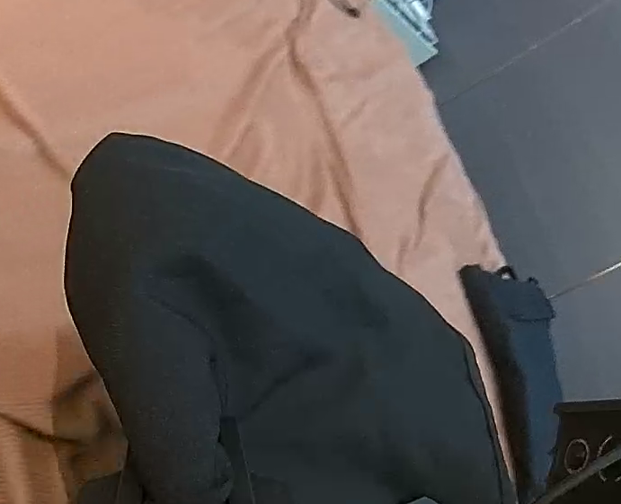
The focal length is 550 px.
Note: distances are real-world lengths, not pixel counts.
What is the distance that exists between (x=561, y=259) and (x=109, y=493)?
60.41 inches

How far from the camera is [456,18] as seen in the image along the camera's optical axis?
1655 mm

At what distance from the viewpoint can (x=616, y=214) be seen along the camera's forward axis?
4.409 ft

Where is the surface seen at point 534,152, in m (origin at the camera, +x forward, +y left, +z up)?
(1.497, -0.658, 0.286)

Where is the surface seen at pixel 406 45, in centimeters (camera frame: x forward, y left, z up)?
(160.2, -31.8, 62.3)

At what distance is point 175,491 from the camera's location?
0.273ft

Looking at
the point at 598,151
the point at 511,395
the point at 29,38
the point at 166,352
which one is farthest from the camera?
the point at 598,151

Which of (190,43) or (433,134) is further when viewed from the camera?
(433,134)

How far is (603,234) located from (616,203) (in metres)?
0.09

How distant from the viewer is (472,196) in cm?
81.2

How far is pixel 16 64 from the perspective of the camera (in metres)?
0.23

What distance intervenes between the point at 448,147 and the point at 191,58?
0.50 m

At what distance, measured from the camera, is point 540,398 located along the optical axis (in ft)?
1.97

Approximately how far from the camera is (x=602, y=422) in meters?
0.23

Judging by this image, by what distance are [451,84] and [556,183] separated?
0.46 meters

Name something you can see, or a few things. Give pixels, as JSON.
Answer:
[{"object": "black pants", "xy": [263, 313]}]

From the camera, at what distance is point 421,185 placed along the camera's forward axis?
630mm

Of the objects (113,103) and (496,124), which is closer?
(113,103)
